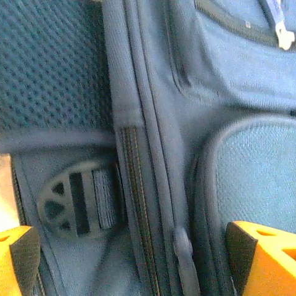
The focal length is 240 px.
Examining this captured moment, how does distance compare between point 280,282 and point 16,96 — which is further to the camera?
point 16,96

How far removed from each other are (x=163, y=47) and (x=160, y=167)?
0.05 metres

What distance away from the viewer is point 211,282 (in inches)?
3.71

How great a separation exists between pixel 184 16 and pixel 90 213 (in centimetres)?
8.9

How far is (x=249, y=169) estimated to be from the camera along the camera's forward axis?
11.0cm

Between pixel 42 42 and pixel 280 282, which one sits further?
pixel 42 42

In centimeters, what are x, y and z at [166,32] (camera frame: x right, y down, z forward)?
(0.8, -4.7, 10.0)

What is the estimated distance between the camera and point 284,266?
0.06m

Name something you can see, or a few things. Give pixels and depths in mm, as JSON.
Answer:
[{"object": "round strap buckle", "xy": [71, 203], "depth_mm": 96}]

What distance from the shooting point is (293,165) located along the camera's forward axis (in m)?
0.13

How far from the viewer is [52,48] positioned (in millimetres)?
97

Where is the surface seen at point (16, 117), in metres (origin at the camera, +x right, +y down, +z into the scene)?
(-0.052, -0.012, 0.092)

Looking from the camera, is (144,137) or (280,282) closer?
(280,282)

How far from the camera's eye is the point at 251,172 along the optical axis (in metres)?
0.11

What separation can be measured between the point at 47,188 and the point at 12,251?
2.8cm

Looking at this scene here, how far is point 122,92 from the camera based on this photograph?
9.1 centimetres

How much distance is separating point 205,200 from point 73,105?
0.07m

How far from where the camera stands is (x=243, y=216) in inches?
4.16
